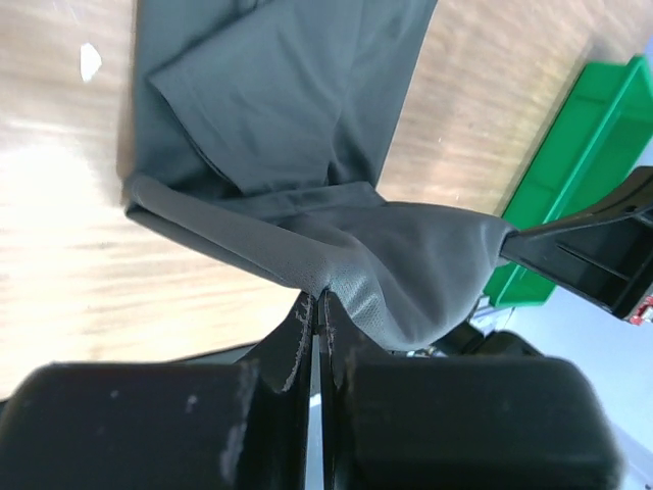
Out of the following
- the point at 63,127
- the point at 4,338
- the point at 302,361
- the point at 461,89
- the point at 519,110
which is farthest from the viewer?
the point at 519,110

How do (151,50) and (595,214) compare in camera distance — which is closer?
(151,50)

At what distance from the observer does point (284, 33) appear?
0.819 ft

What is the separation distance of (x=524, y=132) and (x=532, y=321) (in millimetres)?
460

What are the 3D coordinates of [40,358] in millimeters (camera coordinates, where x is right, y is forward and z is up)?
(-192, 265, -75)

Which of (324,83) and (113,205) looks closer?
(113,205)

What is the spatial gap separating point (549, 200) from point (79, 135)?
0.548 m

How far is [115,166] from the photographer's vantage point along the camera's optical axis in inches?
9.35

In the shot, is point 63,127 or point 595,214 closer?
point 63,127

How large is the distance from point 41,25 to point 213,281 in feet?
0.639

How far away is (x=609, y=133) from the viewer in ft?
2.272

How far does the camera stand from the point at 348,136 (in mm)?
332

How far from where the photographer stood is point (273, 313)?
1.271 feet

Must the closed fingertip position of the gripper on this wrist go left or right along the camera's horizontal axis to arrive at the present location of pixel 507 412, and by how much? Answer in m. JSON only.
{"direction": "right", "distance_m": 0.018}

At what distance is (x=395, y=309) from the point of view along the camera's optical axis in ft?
0.665

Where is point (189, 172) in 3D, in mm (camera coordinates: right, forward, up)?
(-90, 259, 49)

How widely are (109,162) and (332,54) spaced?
0.162 meters

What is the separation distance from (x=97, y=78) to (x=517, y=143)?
489 millimetres

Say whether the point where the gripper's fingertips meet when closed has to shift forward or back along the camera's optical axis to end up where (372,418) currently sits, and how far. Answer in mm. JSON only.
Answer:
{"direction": "back", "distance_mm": 113}

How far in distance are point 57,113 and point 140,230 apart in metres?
0.084

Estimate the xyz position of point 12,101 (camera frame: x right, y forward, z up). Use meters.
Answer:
(-0.155, 0.195, 0.072)

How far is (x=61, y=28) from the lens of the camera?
0.193m

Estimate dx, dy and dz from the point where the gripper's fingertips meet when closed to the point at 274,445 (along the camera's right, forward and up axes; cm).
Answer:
(-0.4, -9.1, -1.1)

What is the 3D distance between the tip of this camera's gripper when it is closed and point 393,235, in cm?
10.8

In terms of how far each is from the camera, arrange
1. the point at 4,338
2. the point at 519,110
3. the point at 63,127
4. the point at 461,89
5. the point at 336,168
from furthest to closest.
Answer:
the point at 519,110
the point at 461,89
the point at 336,168
the point at 4,338
the point at 63,127

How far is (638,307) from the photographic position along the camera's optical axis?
9.61 inches

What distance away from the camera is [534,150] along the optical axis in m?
0.562
